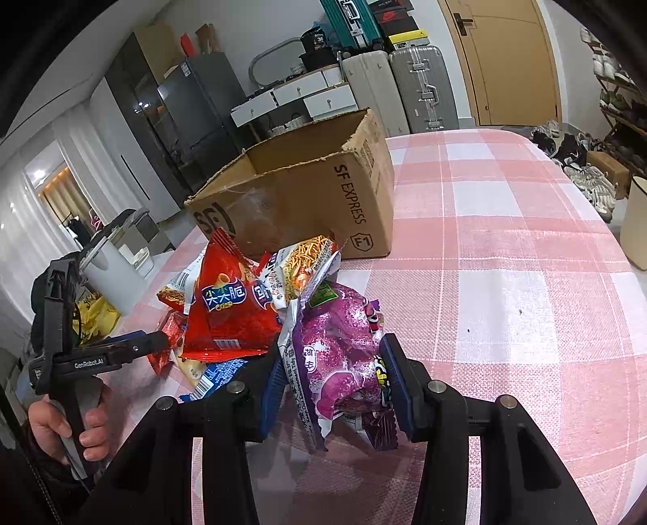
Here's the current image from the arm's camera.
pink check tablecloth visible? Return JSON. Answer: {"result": true}
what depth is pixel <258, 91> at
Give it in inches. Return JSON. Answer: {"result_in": 64.0}
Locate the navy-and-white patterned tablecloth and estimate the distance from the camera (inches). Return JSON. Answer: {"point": null, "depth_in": null}
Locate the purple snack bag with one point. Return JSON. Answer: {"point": [340, 355]}
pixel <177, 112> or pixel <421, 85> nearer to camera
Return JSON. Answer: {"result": "pixel <421, 85>"}
